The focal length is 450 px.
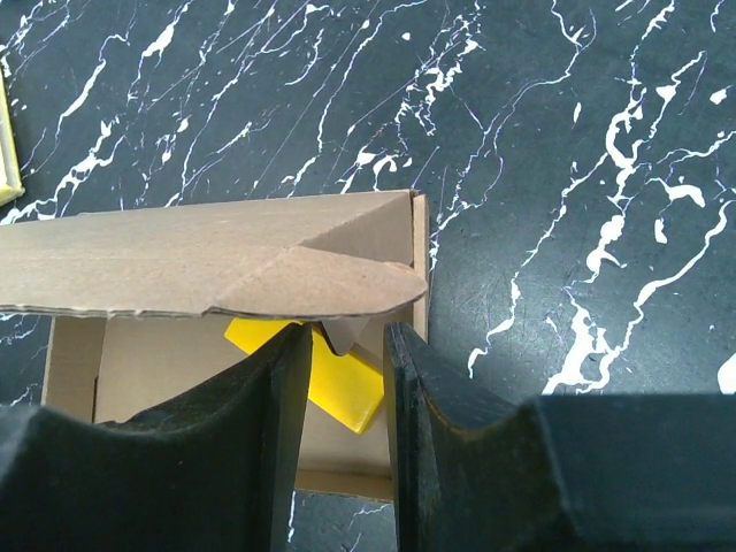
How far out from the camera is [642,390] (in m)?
0.193

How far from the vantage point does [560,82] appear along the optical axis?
0.224m

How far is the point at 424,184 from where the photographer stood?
0.234 metres

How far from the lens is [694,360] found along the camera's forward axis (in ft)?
0.621

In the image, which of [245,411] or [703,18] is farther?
[703,18]

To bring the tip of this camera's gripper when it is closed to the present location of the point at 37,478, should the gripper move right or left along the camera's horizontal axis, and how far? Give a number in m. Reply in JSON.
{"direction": "left", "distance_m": 0.017}

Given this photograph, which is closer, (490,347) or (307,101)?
(490,347)

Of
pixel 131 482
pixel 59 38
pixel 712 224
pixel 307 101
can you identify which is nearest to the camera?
pixel 131 482

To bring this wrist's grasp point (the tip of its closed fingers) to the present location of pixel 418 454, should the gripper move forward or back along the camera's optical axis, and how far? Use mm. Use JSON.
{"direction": "back", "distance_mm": 61}

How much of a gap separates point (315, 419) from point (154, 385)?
10.0cm

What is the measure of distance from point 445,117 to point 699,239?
0.131 metres

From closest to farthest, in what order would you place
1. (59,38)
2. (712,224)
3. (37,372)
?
1. (712,224)
2. (37,372)
3. (59,38)

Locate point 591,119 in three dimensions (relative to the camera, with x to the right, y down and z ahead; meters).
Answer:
(0.108, -0.078, 0.217)

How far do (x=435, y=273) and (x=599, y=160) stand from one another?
9.4 centimetres

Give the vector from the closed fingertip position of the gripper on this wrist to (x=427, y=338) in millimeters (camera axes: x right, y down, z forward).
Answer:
(36, 11, 67)

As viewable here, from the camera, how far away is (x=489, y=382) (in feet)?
0.689

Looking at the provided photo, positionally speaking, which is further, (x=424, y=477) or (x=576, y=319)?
(x=576, y=319)

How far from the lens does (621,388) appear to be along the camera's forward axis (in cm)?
19.5

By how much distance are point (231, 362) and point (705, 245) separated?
235 millimetres

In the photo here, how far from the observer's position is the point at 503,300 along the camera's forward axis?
214 millimetres

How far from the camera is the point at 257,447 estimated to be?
0.087m

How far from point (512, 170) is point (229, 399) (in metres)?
0.187

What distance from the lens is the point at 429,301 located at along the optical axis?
0.732ft

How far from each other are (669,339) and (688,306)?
1.7 centimetres

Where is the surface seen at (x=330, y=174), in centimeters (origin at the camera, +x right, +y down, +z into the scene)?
(-2.1, -5.8, 25.0)

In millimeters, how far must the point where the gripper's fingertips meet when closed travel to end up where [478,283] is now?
94

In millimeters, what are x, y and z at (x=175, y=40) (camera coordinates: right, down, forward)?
(-128, -159, 297)
